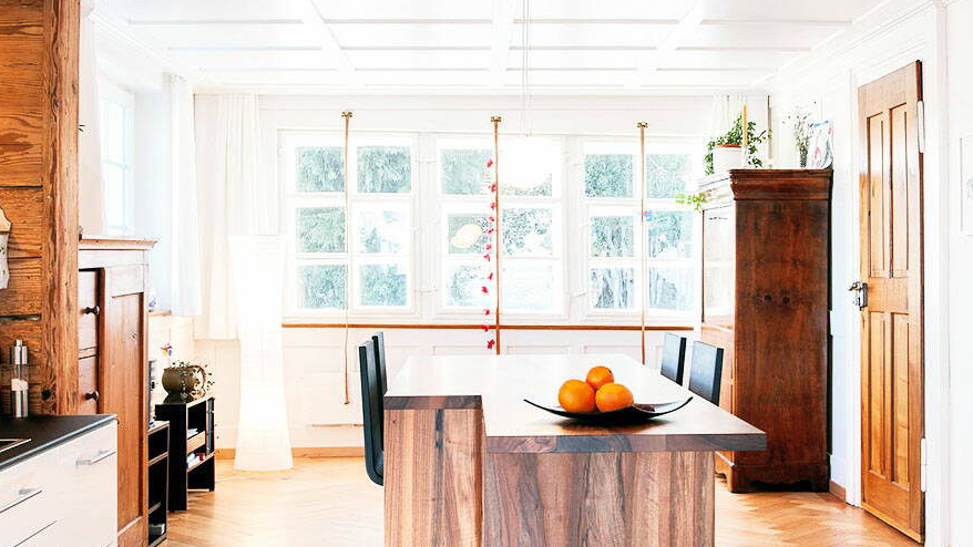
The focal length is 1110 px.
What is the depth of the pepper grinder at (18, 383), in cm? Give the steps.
Opposite edges: (18, 339), (18, 419)
Real span ≈ 20.1 cm
Span in pixels = 419 − 339 = 80 px
Distance = focal length × real span / span in pixels = 1110 × 20.1 / 80 = 278.9 cm
